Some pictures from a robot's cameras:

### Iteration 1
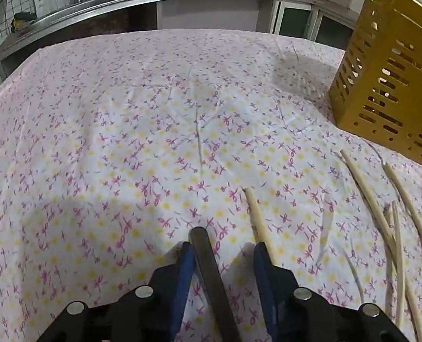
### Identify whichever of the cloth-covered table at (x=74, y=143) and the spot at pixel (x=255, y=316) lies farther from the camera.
cloth-covered table at (x=74, y=143)

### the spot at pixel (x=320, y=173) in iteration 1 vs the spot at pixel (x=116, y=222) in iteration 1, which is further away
spot at pixel (x=320, y=173) in iteration 1

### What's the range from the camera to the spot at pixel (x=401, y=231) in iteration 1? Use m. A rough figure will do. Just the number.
0.13


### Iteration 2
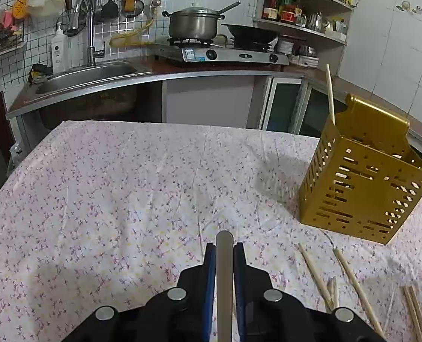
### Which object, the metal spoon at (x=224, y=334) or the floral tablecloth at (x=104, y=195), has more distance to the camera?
floral tablecloth

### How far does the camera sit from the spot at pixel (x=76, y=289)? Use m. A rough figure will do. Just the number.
0.18

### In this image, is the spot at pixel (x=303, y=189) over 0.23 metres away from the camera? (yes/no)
yes

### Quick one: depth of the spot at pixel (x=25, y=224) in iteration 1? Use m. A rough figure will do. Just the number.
0.12


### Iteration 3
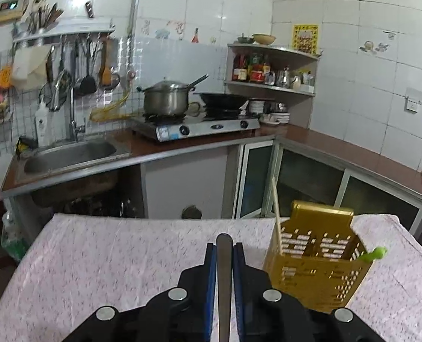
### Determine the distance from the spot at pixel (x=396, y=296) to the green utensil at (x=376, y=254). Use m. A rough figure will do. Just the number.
0.22

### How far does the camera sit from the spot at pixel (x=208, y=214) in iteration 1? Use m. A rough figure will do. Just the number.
0.13


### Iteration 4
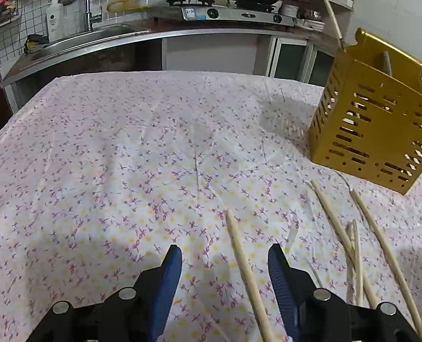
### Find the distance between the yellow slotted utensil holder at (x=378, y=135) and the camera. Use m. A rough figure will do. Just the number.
0.20

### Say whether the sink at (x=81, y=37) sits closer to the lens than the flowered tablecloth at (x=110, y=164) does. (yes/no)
no

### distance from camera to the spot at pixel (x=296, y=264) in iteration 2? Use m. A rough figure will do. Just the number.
0.23


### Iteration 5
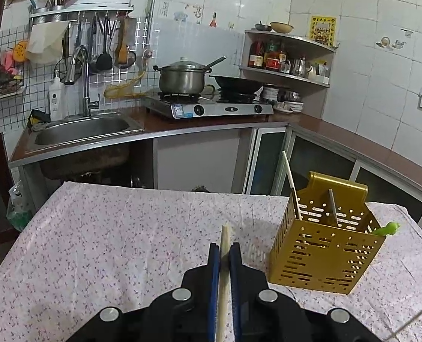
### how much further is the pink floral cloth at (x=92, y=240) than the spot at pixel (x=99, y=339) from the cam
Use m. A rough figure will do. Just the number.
0.31

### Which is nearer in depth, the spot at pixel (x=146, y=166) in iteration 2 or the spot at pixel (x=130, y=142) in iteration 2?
spot at pixel (x=146, y=166) in iteration 2

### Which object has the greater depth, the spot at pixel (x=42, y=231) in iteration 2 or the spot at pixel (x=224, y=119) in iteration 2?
spot at pixel (x=224, y=119) in iteration 2

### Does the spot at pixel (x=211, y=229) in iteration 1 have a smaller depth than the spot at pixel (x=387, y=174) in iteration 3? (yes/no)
yes

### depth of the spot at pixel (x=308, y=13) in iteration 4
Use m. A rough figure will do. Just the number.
1.42

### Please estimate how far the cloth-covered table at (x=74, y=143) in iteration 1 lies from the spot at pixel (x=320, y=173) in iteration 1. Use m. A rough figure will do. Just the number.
0.19

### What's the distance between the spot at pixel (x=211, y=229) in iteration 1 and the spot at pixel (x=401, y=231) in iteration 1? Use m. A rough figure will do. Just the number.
0.15

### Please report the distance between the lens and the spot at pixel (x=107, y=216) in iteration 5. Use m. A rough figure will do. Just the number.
0.43

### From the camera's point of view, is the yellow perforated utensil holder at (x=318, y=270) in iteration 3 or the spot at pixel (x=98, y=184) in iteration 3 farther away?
spot at pixel (x=98, y=184) in iteration 3

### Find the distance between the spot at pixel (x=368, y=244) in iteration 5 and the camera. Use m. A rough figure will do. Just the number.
0.26

